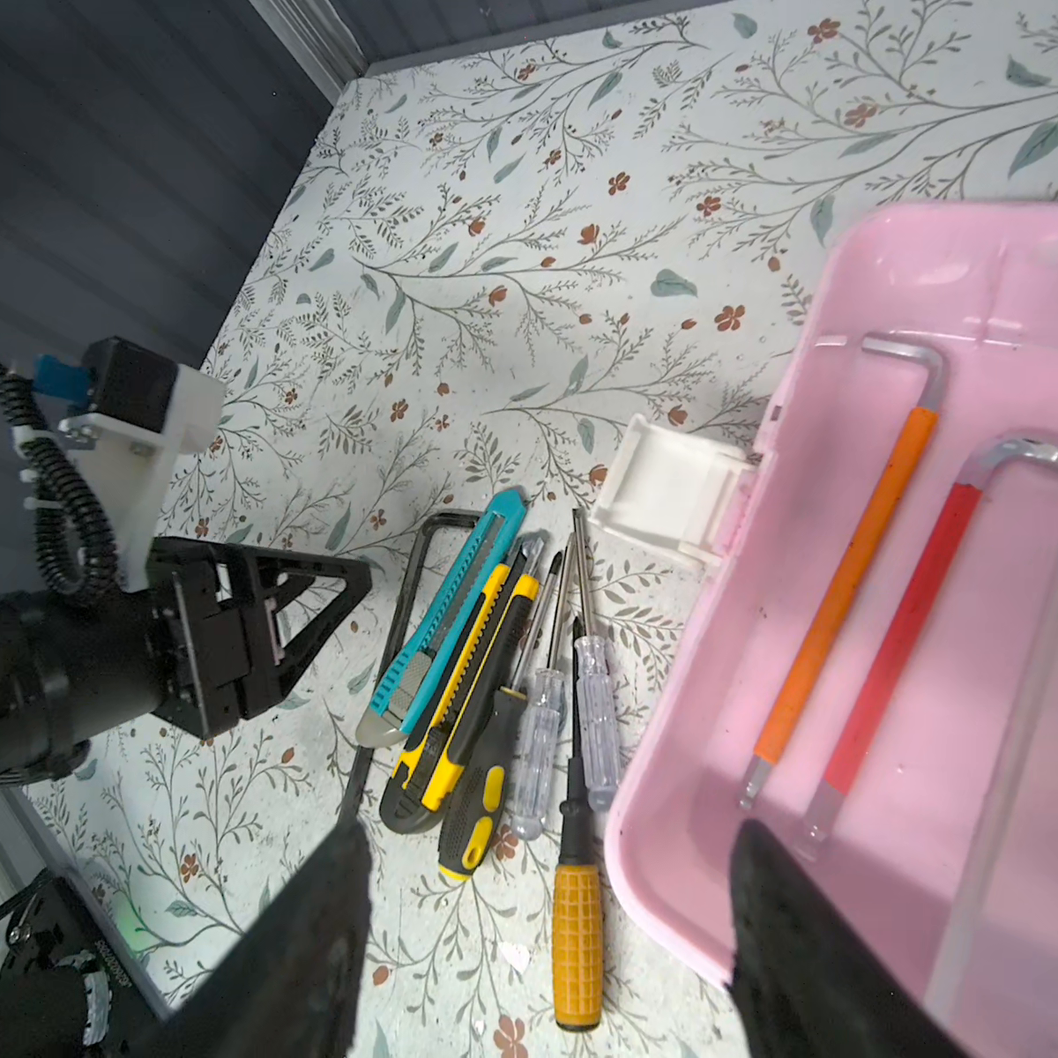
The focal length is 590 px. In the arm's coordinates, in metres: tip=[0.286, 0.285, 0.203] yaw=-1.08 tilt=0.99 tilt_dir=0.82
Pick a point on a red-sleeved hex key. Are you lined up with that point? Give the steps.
Red-sleeved hex key: at (908, 631)
Where the gripper would land if lowered vertically: (747, 830)
Error right in the image ≈ 0.074 m
Error up in the image ≈ 0.067 m
Image right, in the arm's axes = (cos(yaw), sin(yaw)) = (cos(-1.08), sin(-1.08)) = (0.471, -0.882)
Image up, in the arm's axes = (-sin(yaw), cos(yaw)) = (0.882, 0.471)
Move = error right × image right + error up × image up = 0.074 × (0.471, -0.882) + 0.067 × (0.882, 0.471) = (0.094, -0.034) m
Target = tip + move = (0.286, 0.285) + (0.094, -0.034) = (0.380, 0.251) m
Length of the move = √(0.094² + (-0.034)²) = 0.100 m
Lined up (within 0.02 m)? 0.100 ≥ 0.02, so no
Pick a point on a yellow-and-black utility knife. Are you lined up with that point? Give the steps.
Yellow-and-black utility knife: at (458, 706)
Where the gripper would land if lowered vertically: (747, 830)
Error right in the image ≈ -0.140 m
Error up in the image ≈ 0.056 m
Image right, in the arm's axes = (cos(yaw), sin(yaw)) = (cos(-1.08), sin(-1.08)) = (0.471, -0.882)
Image up, in the arm's axes = (-sin(yaw), cos(yaw)) = (0.882, 0.471)
Move = error right × image right + error up × image up = -0.140 × (0.471, -0.882) + 0.056 × (0.882, 0.471) = (-0.017, 0.150) m
Target = tip + move = (0.286, 0.285) + (-0.017, 0.150) = (0.269, 0.435) m
Length of the move = √((-0.017)² + 0.150²) = 0.151 m
Lined up (within 0.02 m)? 0.151 ≥ 0.02, so no
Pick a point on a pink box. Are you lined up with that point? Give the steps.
Pink box: at (926, 274)
Where the gripper would land if lowered vertically: (747, 830)
Error right in the image ≈ 0.110 m
Error up in the image ≈ 0.196 m
Image right, in the arm's axes = (cos(yaw), sin(yaw)) = (cos(-1.08), sin(-1.08)) = (0.471, -0.882)
Image up, in the arm's axes = (-sin(yaw), cos(yaw)) = (0.882, 0.471)
Move = error right × image right + error up × image up = 0.110 × (0.471, -0.882) + 0.196 × (0.882, 0.471) = (0.225, -0.005) m
Target = tip + move = (0.286, 0.285) + (0.225, -0.005) = (0.511, 0.280) m
Length of the move = √(0.225² + (-0.005)²) = 0.225 m
Lined up (within 0.02 m)? 0.225 ≥ 0.02, so no
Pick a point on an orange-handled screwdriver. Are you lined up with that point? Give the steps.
Orange-handled screwdriver: at (575, 944)
Where the gripper would land if lowered vertically: (747, 830)
Error right in the image ≈ -0.072 m
Error up in the image ≈ -0.040 m
Image right, in the arm's axes = (cos(yaw), sin(yaw)) = (cos(-1.08), sin(-1.08)) = (0.471, -0.882)
Image up, in the arm's axes = (-sin(yaw), cos(yaw)) = (0.882, 0.471)
Move = error right × image right + error up × image up = -0.072 × (0.471, -0.882) + (-0.040) × (0.882, 0.471) = (-0.069, 0.045) m
Target = tip + move = (0.286, 0.285) + (-0.069, 0.045) = (0.217, 0.330) m
Length of the move = √((-0.069)² + 0.045²) = 0.082 m
Lined up (within 0.02 m)? 0.082 ≥ 0.02, so no
